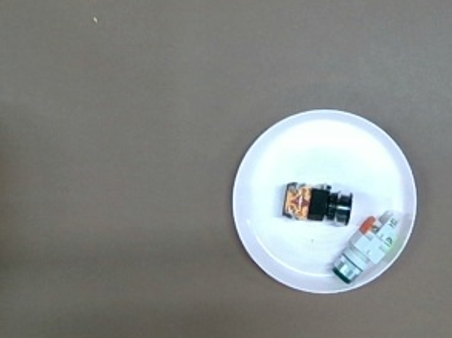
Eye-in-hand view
Q1. Answer false or true: the white-grey block seen at x=367, y=250 would be the longer one if set beside the small white plate seen at x=326, y=139.
A1. false

Q2. On a centred gripper, which side is a bumper pad against the small white plate seen at x=326, y=139 least needed, right or left?
A2. left

Q3. Suppose the image is mirrored across its vertical midline. Is the orange switch then right or left of centre?
A3. left

